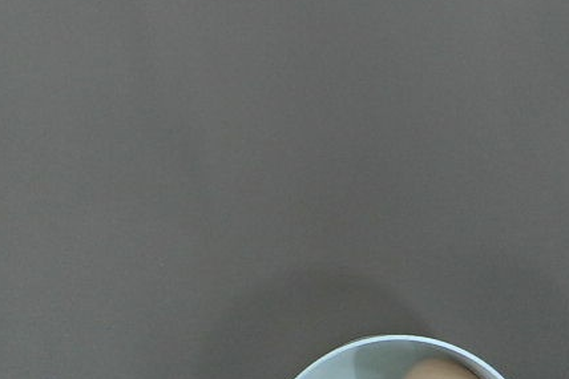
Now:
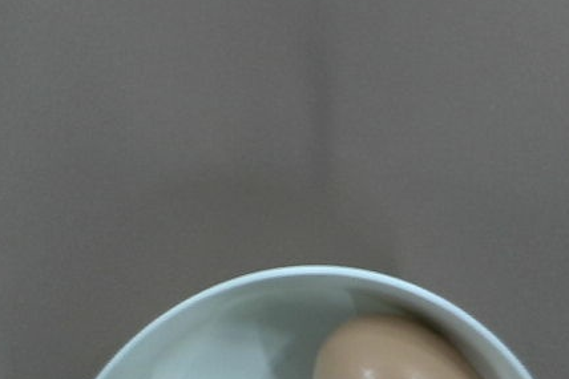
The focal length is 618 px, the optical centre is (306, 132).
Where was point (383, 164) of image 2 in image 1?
[420, 262]
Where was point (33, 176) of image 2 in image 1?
[202, 300]
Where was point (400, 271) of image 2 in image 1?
[441, 329]
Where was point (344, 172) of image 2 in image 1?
[396, 270]
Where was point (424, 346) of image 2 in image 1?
out of view
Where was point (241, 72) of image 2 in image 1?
[321, 216]
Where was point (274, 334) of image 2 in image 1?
out of view
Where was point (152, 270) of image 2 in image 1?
[285, 349]
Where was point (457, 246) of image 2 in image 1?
[475, 308]
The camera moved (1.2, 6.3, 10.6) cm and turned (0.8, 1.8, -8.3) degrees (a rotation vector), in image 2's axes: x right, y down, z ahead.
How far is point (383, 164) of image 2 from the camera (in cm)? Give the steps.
Match in image 1: (420, 262)
Lens distortion: small
Without the rotation = (420, 262) rotated by (-0.8, -1.8, 8.3) degrees = (380, 284)
Parallax in y = 284 − 164 = 120 px
Pixels from centre = 284 − 132 = 152 px
Depth = (focal length × move down − pixels from centre × move ahead) / parallax = (618 × 6.3 − 152 × 10.6) / 120 = (3893.4 − 1611.2) / 120 = 2282.2 / 120 = 19.0 cm
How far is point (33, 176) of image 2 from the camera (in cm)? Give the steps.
Match in image 1: (202, 300)
Lens distortion: small
Without the rotation = (202, 300) rotated by (-0.8, -1.8, 8.3) degrees = (157, 292)
Parallax in x = 157 − 33 = 124 px
Pixels from centre = 157 − 306 = -149 px
Depth = (focal length × move right − pixels from centre × move ahead) / parallax = (618 × 1.2 − (-149) × 10.6) / 124 = (741.6 − (-1579.4)) / 124 = 2321 / 124 = 18.7 cm
